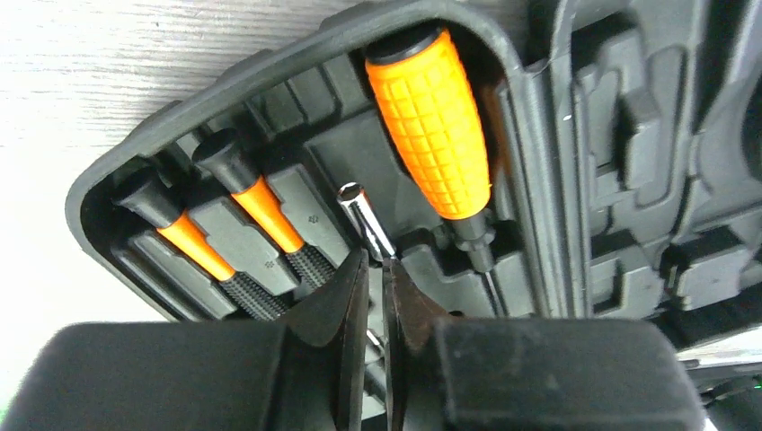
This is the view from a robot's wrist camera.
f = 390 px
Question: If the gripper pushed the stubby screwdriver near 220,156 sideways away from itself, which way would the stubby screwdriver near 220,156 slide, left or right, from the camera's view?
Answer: Left

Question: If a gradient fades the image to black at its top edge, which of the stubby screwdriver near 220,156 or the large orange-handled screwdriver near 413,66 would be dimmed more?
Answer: The large orange-handled screwdriver

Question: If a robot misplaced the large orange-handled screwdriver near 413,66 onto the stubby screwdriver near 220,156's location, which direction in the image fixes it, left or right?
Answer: Right

